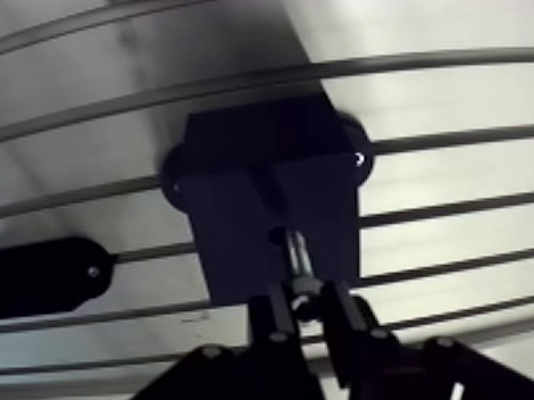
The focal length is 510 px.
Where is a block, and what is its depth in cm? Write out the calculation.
Position in the image: (41, 278)
Edges: (39, 243), (49, 312)
Span in the image = sqrt((49 - 39)**2 + (312 - 243)**2) = 70 px
Physical span ~ 4.5 cm
Distance from the camera = focal length * physical span / span in the image = 510 * 4.5 / 70 = 32.8 cm
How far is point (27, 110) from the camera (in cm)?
25.8
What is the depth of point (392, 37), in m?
0.232
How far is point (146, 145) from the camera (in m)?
0.273
